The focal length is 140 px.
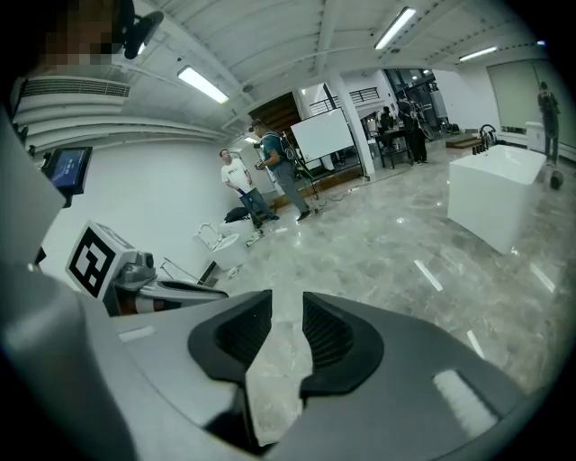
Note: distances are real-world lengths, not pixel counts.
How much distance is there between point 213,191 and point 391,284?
3.464 m

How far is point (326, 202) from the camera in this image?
2.601m

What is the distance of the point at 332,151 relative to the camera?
2655 mm

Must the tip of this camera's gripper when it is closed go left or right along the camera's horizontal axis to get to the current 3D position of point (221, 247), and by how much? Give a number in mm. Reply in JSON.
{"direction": "left", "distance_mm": 934}

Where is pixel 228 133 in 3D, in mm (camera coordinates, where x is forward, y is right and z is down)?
(3262, -1728, -2575)

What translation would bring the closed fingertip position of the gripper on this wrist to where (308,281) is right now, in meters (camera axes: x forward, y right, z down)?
(1.062, 0.183, 0.466)

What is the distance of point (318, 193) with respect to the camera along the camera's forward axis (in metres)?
3.321

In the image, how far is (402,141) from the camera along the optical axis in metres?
2.622

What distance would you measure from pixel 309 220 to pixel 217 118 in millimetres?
3205

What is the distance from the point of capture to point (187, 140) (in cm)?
233.1

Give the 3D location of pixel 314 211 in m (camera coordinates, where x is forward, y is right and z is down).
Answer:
(2.405, 0.461, -0.234)

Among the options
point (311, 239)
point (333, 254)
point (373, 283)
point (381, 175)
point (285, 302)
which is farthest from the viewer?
point (381, 175)

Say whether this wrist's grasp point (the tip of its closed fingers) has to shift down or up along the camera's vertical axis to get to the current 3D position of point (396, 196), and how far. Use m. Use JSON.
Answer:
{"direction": "up", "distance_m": 0.453}

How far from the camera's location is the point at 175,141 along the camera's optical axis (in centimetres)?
200.8

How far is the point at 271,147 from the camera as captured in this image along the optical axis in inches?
65.47

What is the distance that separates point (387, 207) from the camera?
1.551 metres

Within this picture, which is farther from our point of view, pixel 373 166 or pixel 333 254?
pixel 373 166

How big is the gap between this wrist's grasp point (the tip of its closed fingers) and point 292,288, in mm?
1196

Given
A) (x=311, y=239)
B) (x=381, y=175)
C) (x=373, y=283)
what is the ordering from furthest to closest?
1. (x=381, y=175)
2. (x=311, y=239)
3. (x=373, y=283)

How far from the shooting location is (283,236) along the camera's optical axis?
6.948 ft

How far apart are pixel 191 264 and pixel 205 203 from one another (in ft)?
4.199

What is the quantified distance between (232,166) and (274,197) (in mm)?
1414

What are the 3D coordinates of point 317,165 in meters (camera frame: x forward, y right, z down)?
(3.835, 0.849, -1.764)

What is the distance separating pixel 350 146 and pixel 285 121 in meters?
2.175

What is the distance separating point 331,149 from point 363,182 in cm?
98.1

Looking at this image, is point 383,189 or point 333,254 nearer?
point 333,254
